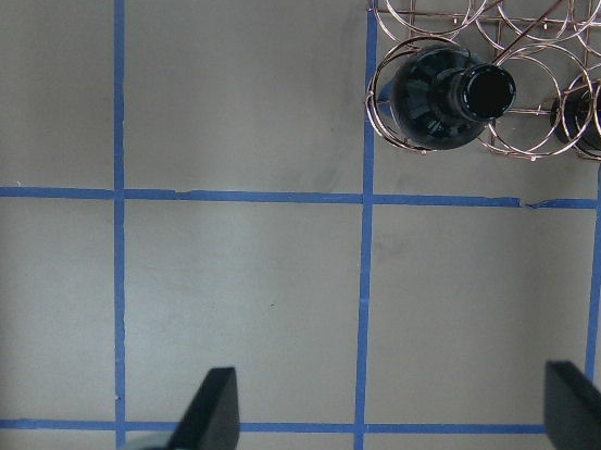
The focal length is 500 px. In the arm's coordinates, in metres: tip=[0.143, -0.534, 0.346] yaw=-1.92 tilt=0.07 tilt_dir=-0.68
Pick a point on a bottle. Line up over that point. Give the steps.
Bottle: at (446, 94)
Where the gripper would land: (355, 239)
Error right in the image ≈ 0.044 m
Error up in the image ≈ 0.107 m
Image right, in the arm's axes = (cos(yaw), sin(yaw)) = (cos(-1.92), sin(-1.92)) = (-0.342, -0.940)
Image up, in the arm's axes = (-sin(yaw), cos(yaw)) = (0.940, -0.342)
Move = error right × image right + error up × image up = 0.044 × (-0.342, -0.940) + 0.107 × (0.940, -0.342) = (0.086, -0.078) m
New position = tip + move = (0.143, -0.534) + (0.086, -0.078) = (0.229, -0.612) m
Length of the move = √(0.086² + (-0.078)²) = 0.116 m
Lined up before the move (within 0.02 m)? 0.116 ≥ 0.02, so no
